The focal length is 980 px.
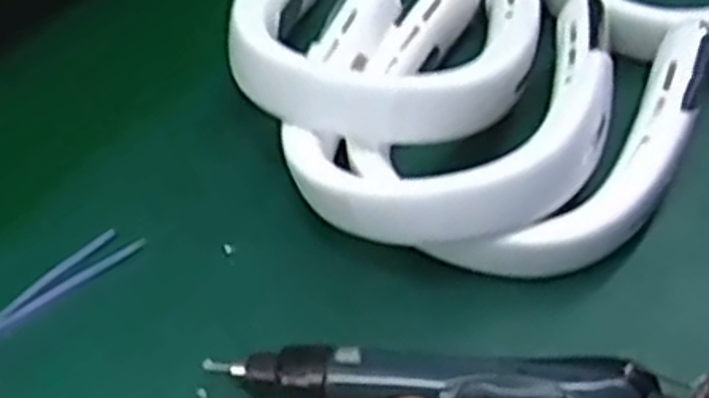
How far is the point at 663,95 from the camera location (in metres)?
0.580

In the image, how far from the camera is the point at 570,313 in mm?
571

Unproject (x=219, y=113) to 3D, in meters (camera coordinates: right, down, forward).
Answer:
(-0.083, -0.052, 0.605)

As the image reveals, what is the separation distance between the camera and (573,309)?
0.573 metres

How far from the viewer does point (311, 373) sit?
0.497m

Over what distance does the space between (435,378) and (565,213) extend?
0.121 m

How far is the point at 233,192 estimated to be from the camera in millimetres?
592

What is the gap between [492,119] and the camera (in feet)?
1.950

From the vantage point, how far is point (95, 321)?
57.4cm

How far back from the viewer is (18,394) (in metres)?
0.542

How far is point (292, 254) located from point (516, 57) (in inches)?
6.94

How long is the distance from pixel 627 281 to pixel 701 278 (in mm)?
42

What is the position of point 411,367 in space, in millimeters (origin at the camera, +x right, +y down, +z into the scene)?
(29, 87, 502)

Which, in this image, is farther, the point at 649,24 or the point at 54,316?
the point at 649,24

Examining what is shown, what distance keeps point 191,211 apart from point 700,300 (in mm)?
304

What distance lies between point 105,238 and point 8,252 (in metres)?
0.060

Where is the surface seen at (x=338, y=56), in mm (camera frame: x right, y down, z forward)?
(-10, -91, 630)

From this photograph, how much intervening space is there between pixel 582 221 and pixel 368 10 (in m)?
0.208

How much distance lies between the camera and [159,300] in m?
0.580

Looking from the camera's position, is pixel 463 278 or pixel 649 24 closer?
pixel 463 278
